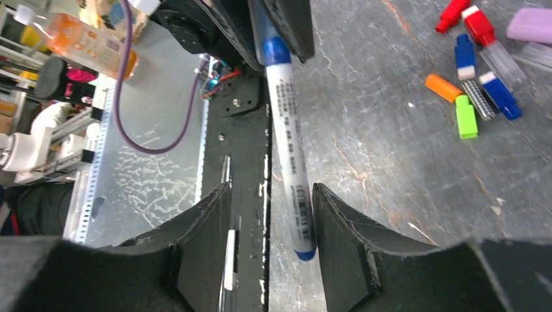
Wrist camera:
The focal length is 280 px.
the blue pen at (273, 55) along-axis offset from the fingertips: 24 mm.
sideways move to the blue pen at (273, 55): Right: 1 mm.
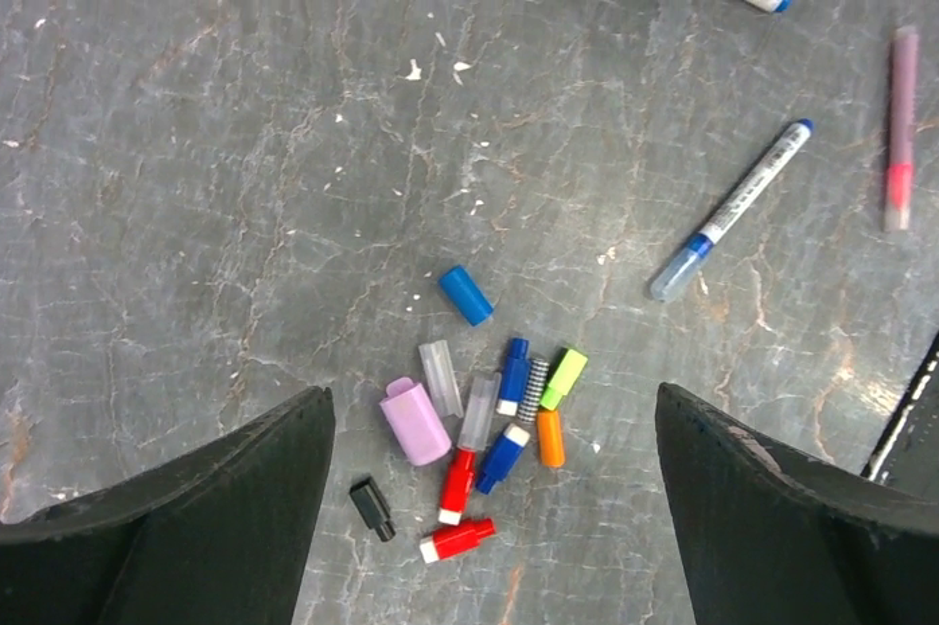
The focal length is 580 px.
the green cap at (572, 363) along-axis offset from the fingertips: 102 mm.
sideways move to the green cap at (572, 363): Right: 42 mm.
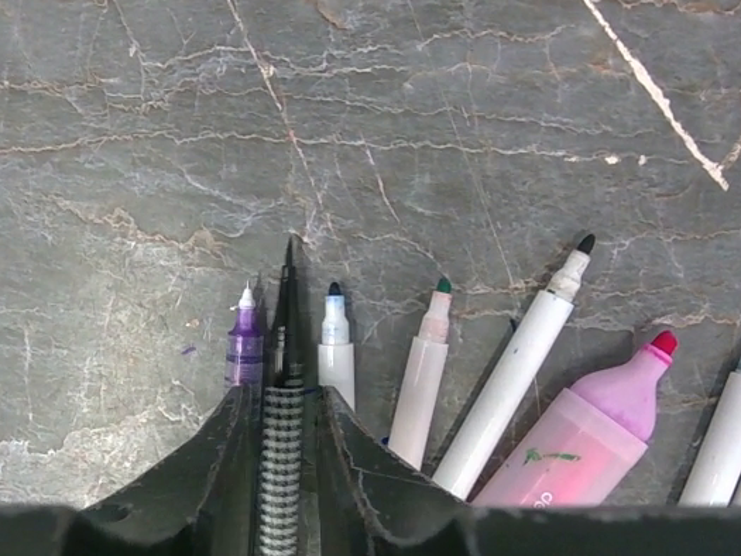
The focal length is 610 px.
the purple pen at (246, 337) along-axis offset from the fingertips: 14 mm.
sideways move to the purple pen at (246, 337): Left: 10 mm.
